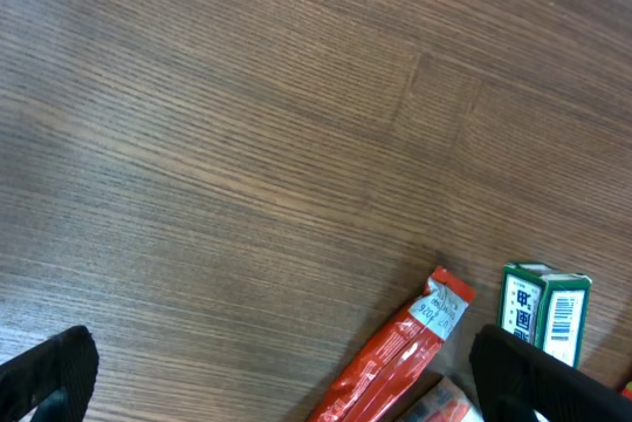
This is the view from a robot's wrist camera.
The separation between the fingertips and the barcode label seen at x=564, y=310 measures 167 millimetres.
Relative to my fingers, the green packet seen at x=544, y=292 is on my right.
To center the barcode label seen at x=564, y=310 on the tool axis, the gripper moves 138 millimetres to the right and 54 millimetres down.
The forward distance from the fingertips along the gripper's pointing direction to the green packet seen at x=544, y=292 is 79 millimetres.
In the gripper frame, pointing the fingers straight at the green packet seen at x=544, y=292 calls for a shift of 128 millimetres to the right and 45 millimetres down.
